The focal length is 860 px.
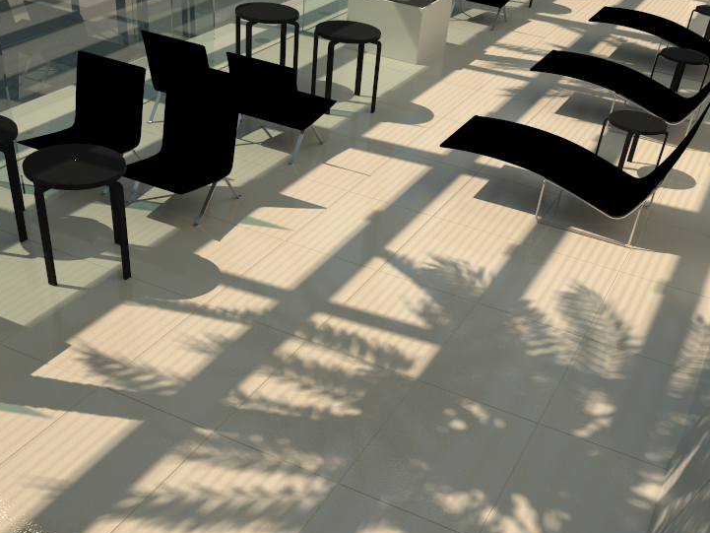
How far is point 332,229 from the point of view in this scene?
727 cm

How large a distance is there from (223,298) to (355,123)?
3712 millimetres

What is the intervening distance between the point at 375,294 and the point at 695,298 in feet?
8.34

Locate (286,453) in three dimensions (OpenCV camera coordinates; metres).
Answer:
(-0.40, 1.06, 4.81)

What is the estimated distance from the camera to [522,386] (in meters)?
5.58

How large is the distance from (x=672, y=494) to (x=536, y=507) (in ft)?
2.37

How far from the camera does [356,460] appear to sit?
4816 millimetres

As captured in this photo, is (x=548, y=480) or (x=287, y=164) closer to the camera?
(x=548, y=480)

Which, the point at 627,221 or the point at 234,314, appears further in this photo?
the point at 627,221

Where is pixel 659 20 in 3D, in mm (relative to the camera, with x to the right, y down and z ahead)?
(4095, -3245, 12388)

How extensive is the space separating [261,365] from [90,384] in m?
1.07

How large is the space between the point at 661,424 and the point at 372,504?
2051mm

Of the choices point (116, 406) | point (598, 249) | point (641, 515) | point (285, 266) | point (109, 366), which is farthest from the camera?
point (598, 249)

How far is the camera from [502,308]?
6412mm

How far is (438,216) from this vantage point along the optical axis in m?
7.66

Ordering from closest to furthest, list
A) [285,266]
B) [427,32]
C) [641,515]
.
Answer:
[641,515] < [285,266] < [427,32]

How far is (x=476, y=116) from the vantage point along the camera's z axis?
854 centimetres

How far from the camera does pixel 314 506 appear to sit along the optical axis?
446 cm

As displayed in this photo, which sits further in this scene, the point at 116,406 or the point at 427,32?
the point at 427,32

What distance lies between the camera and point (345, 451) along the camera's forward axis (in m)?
4.87

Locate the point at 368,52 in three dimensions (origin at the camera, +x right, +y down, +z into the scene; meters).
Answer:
(0.17, -2.64, 11.50)

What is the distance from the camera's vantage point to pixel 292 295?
6320 mm

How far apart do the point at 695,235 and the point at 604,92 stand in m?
3.71
